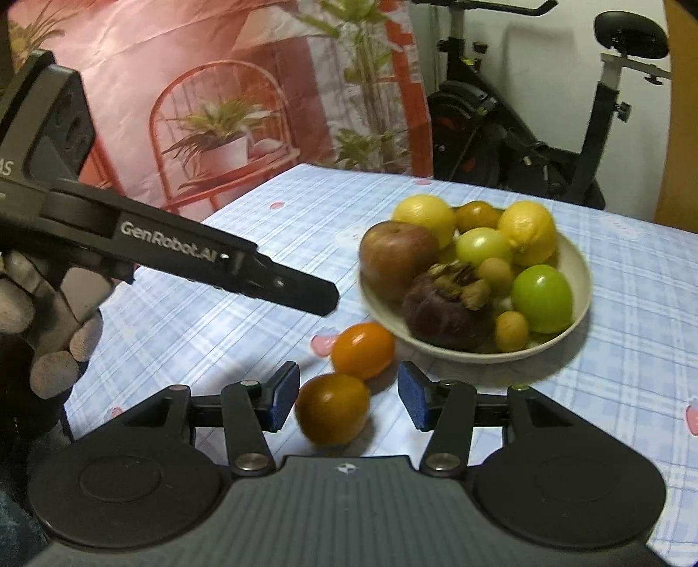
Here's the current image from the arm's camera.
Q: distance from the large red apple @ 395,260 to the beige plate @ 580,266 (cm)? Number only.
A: 15.5
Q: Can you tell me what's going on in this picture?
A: A black gripper is positioned over a table with a checked cloth, where two orange fruits sit beside a dish of mixed fruit, with an exercise bike and a printed backdrop behind.
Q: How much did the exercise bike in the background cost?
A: I can't tell what the bike cost from a photo.
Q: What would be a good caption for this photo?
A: A gripper reaches toward fruit on a checked tablecloth.
